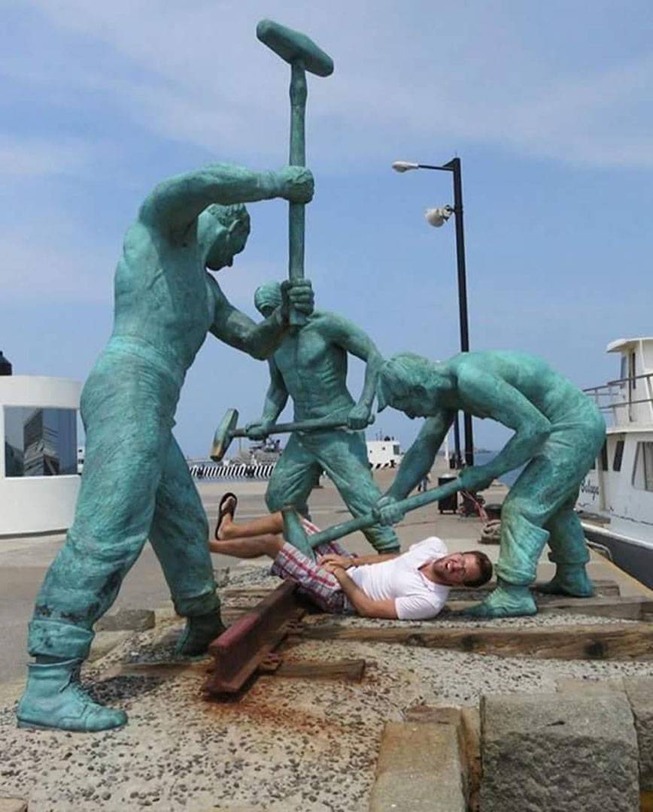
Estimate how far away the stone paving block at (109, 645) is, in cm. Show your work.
Endpoints: (89, 661), (130, 632)
Physical span ≈ 30.2 cm
Span in the image = √((130 − 89)² + (661 − 632)²) = 50 px
Focal length ≈ 900 px
Depth = focal length × physical span ÷ span in the image = 900 × 30.2 ÷ 50 = 543.6 cm
